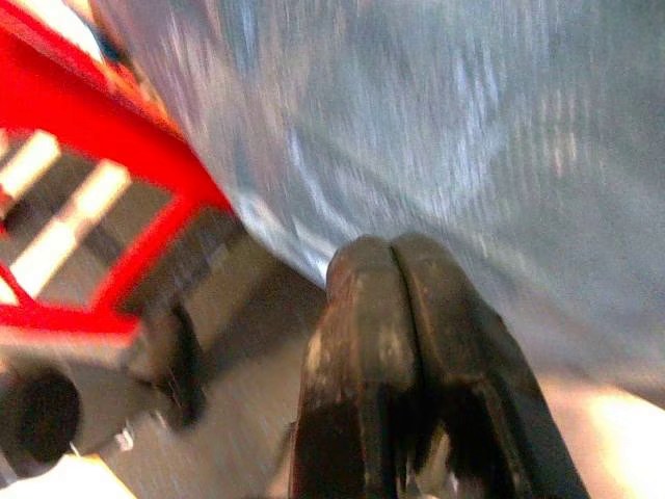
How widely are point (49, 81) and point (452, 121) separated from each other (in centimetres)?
37.0

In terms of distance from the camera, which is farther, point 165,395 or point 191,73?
point 165,395

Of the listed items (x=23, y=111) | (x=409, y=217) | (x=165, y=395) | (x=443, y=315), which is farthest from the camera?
(x=165, y=395)

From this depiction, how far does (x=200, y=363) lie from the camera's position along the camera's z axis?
0.659 metres

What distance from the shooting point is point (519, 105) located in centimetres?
12.3

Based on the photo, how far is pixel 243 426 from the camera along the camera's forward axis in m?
0.655

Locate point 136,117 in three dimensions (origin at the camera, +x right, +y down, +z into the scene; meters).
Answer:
(-0.216, -0.136, 0.459)

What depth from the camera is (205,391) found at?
657 mm

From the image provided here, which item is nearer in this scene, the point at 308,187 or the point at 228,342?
the point at 308,187

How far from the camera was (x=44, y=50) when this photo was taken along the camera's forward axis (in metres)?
0.348

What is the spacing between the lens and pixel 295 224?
0.880 feet

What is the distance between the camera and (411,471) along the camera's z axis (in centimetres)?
6.4

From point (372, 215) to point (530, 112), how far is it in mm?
94

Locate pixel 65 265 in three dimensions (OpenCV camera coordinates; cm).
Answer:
(-47.8, 4.2, 74.5)

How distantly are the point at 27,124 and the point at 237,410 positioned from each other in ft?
1.595

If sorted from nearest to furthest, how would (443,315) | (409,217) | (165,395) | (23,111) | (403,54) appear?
(443,315)
(403,54)
(409,217)
(23,111)
(165,395)

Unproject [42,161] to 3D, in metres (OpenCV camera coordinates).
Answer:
(-0.543, -0.150, 0.777)

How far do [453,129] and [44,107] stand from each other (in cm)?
37.9

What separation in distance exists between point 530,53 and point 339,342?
0.312 feet

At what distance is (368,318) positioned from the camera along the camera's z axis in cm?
6.2

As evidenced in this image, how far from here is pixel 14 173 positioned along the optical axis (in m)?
0.778

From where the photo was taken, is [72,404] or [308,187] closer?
[308,187]
